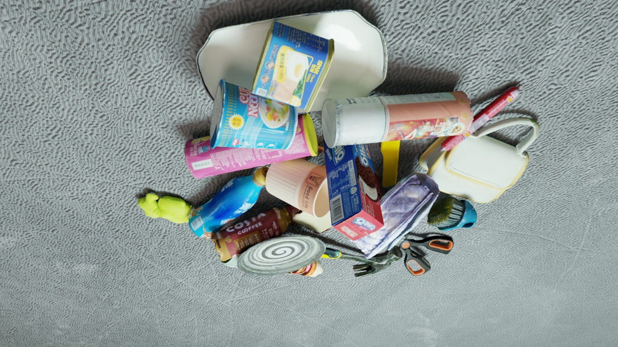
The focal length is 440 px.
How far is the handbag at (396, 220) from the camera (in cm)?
80.8
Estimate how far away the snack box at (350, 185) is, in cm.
67.7
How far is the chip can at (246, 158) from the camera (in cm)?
73.1
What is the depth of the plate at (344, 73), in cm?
63.2
